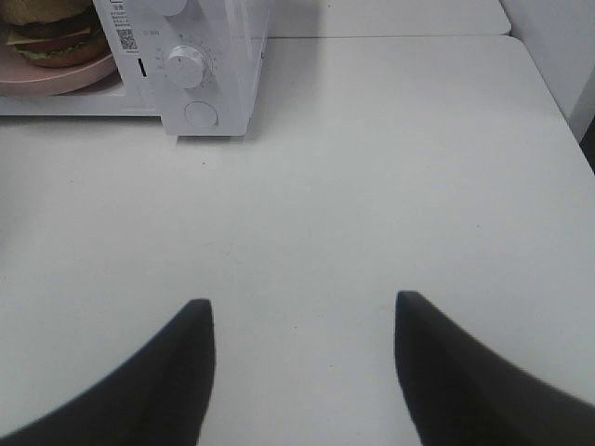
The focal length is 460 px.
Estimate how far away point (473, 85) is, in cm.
60.2
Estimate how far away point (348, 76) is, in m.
0.62
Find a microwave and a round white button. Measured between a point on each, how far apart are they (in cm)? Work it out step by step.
Microwave: pixel (182, 65), depth ≈ 43.3 cm
Round white button: pixel (201, 115), depth ≈ 49.4 cm
Gap in the image plane ≈ 3.4 cm
Depth gap = 49.4 − 43.3 = 6.1 cm
Distance = √(gap in the image plane² + depth gap²) = √(3.4² + 6.1²) = 7.0 cm
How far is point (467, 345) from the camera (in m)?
0.09
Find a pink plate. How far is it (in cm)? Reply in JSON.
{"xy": [21, 78], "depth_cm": 49.8}
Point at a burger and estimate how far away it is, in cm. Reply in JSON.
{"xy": [52, 23], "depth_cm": 48.0}
